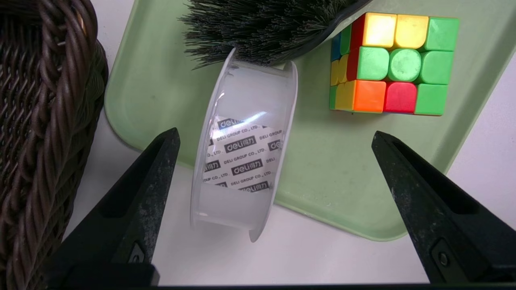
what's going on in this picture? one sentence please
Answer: a black gripper is over a light green tray holding a white tape roll, a puzzle cube and a brush with dark bristles, with a brown woven basket off to the left.
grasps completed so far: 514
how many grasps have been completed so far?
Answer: 514 grasps have been completed so far.
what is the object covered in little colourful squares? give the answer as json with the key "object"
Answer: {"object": "puzzle cube"}
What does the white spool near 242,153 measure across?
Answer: I'd put it at 3.6 cm.
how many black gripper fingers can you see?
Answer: there are two black gripper fingers.
